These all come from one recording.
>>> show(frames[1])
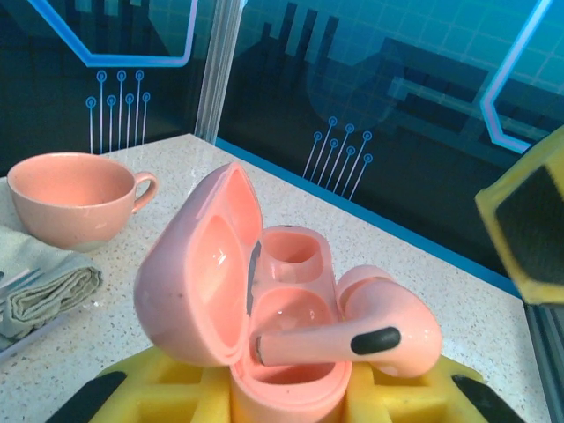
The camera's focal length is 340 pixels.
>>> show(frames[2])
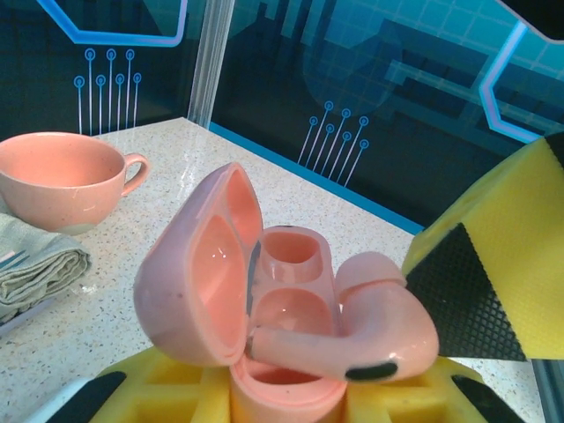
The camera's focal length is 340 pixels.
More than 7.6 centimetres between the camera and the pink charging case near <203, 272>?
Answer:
No
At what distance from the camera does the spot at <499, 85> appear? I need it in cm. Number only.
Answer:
52.7
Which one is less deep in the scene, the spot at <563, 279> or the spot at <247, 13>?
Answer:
spot at <563, 279>
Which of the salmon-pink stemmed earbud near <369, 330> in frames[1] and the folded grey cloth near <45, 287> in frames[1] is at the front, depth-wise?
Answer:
salmon-pink stemmed earbud
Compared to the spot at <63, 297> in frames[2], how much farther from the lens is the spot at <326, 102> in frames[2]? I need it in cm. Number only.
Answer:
34.8
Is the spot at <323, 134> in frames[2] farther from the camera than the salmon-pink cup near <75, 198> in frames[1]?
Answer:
Yes
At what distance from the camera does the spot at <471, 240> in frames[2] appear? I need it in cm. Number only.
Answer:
7.3
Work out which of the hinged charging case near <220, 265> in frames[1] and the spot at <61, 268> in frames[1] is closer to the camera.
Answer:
hinged charging case near <220, 265> in frames[1]
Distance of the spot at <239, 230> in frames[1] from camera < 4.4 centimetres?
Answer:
No
